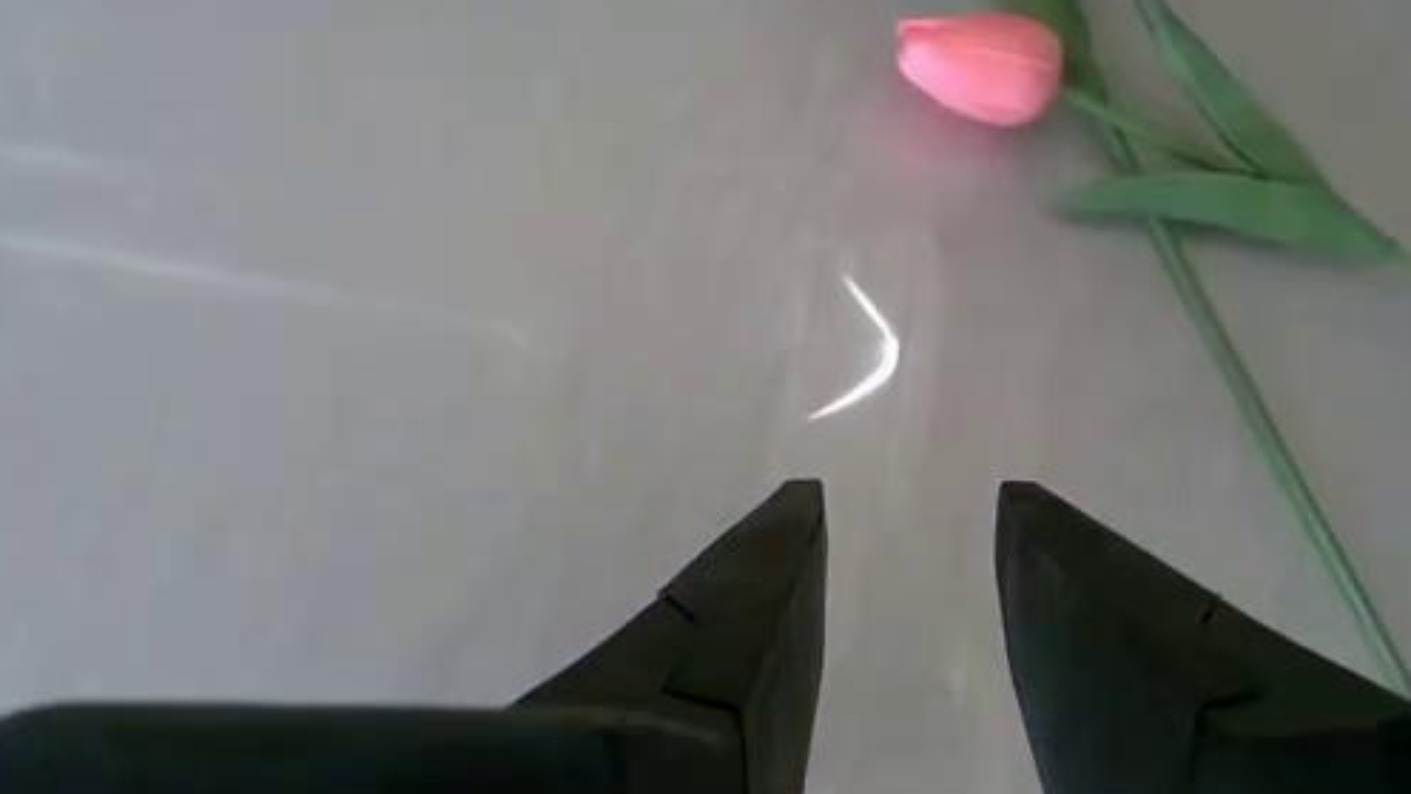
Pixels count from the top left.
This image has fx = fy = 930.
How much is the width of the pink tulip seen at column 982, row 66? A rough figure will do. Answer: 1 in
How long is the pink tulip seen at column 982, row 66 physically? A rough figure will do. Answer: 2 in
Depth reading at the pink tulip seen at column 982, row 66? A rough figure will do. Answer: 10 in
